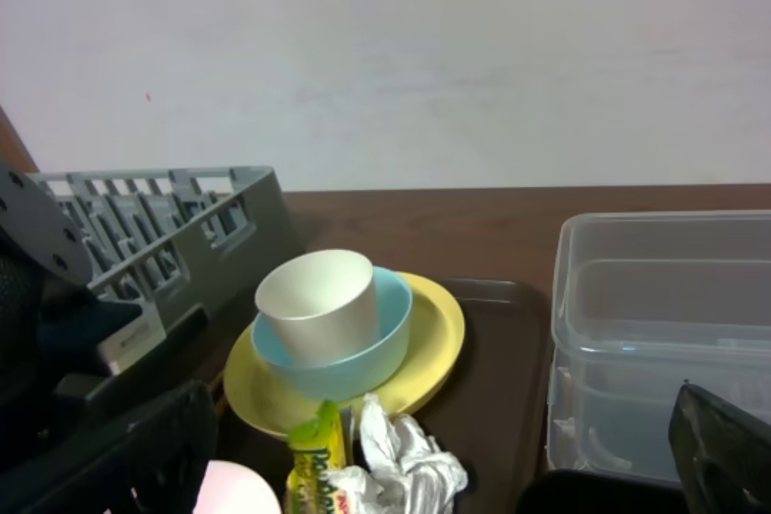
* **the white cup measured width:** 7 cm
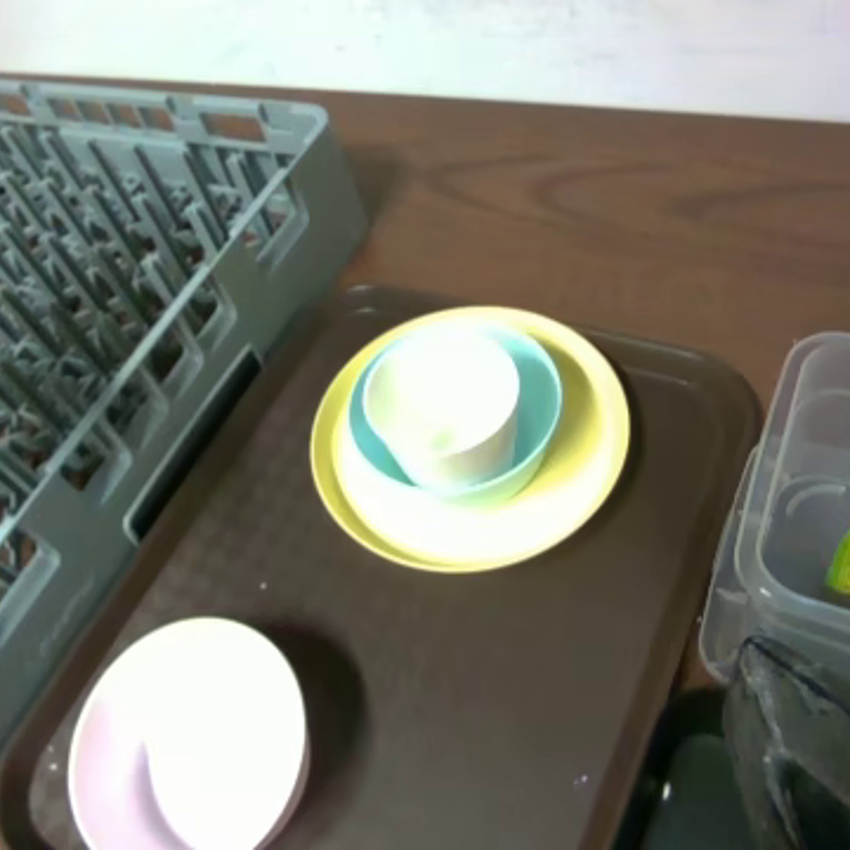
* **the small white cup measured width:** 7 cm
